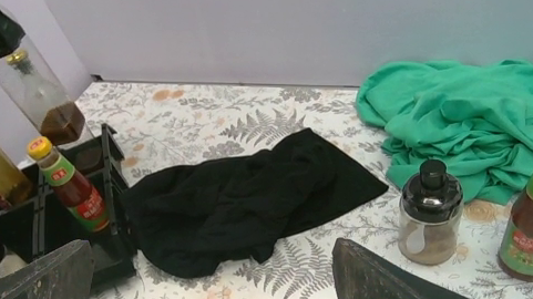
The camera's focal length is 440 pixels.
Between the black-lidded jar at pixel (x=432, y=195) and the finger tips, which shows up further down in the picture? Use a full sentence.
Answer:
The finger tips are further down in the picture.
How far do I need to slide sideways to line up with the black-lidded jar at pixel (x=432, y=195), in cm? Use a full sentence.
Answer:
The left/right displacement of the black-lidded jar at pixel (x=432, y=195) relative to the tool tip is 23 cm to the right.
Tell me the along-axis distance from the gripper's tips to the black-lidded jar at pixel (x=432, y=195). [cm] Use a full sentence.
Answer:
The remaining forward travel before the fingers are even with the black-lidded jar at pixel (x=432, y=195) is 21 cm.
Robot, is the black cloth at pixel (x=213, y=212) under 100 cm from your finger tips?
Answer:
Yep.
